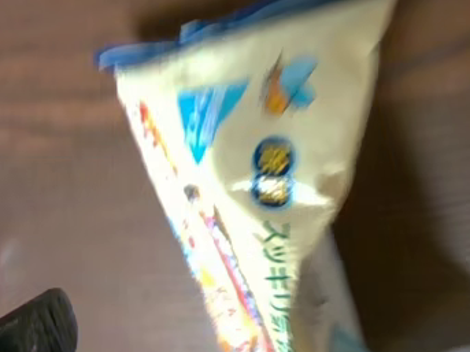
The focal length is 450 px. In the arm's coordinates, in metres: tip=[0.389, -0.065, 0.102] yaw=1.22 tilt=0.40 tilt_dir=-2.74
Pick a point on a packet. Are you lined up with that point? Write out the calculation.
Packet: pixel (245, 95)
Going straight down, the gripper lands at: (355, 200)
Offset right in the picture ≈ -0.024 m
Offset up in the picture ≈ 0.046 m
Picture right, in the arm's axes = (cos(yaw), sin(yaw)) = (cos(1.22), sin(1.22)) = (0.344, 0.939)
Picture up, in the arm's axes = (-sin(yaw), cos(yaw)) = (-0.939, 0.344)
Move = offset right * picture right + offset up * picture up = -0.024 * (0.344, 0.939) + 0.046 * (-0.939, 0.344) = (-0.051, -0.007) m
Target = tip + move = (0.389, -0.065) + (-0.051, -0.007) = (0.338, -0.072) m
Length of the move = sqrt((-0.051)^2 + (-0.007)^2) = 0.051 m
Lined up (within 0.02 m)? 0.051 >= 0.02, so no
